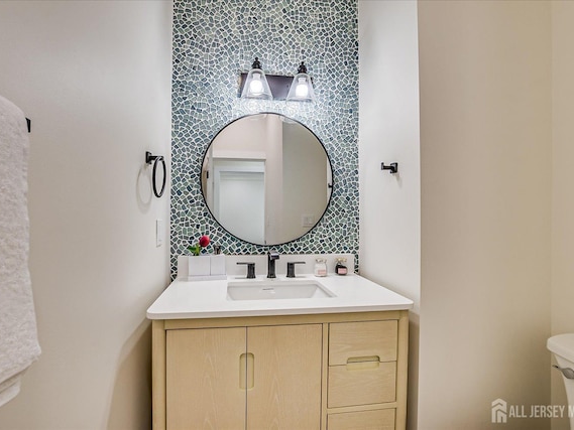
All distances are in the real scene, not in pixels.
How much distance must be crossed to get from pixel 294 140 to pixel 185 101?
683 millimetres

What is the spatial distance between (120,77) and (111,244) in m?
0.56

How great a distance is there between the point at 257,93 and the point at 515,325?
1725 millimetres

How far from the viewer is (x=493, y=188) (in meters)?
1.31

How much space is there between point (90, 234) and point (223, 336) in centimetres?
60

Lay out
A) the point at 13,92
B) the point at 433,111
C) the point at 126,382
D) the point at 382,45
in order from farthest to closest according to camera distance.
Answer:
the point at 382,45 > the point at 433,111 > the point at 126,382 > the point at 13,92

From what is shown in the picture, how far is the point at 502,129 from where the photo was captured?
1.33 meters

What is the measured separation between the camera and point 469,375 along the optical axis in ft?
4.19

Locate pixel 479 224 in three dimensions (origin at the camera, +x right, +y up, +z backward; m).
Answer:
(0.83, -0.04, -1.30)

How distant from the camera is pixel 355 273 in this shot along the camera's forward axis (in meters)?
1.85

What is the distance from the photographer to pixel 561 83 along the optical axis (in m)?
1.36

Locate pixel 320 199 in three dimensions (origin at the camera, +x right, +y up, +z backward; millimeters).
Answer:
(203, 94, -1826)

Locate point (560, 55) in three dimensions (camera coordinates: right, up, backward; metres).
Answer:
(1.22, 0.71, -1.36)

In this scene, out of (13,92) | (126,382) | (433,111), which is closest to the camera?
(13,92)

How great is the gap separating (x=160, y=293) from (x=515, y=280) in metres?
1.68

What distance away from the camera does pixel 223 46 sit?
1.74m

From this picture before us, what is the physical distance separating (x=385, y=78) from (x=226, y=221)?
1.16 meters

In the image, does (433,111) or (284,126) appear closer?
(433,111)

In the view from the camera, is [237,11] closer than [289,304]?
No

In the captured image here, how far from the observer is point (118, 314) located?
3.09ft

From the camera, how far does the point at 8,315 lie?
36 cm

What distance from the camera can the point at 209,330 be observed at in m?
1.10

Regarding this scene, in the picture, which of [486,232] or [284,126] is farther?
[284,126]
